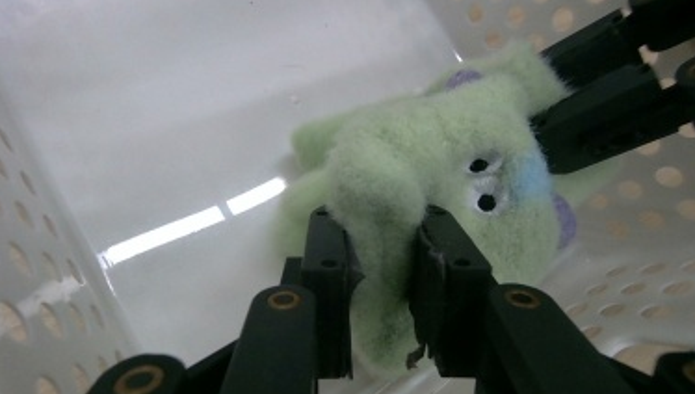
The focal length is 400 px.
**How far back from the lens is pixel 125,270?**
14cm.

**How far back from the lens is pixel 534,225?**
11cm.

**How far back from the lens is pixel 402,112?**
10cm.

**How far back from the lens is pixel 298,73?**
18cm.

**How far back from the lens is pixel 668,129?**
10cm.

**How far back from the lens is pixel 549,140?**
11cm.

